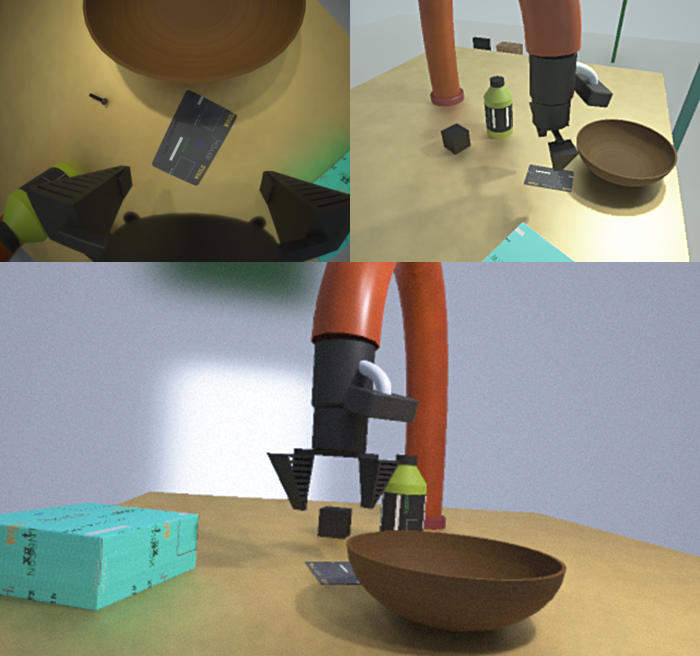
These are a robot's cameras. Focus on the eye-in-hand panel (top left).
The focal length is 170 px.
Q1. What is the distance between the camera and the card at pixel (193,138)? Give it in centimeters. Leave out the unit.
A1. 16.6

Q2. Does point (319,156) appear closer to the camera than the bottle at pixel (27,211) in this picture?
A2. no

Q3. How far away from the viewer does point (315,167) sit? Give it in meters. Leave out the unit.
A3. 0.156

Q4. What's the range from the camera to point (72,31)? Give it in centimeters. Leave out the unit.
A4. 15.7

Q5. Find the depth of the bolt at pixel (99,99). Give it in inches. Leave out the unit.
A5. 6.5

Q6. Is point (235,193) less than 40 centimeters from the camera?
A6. yes

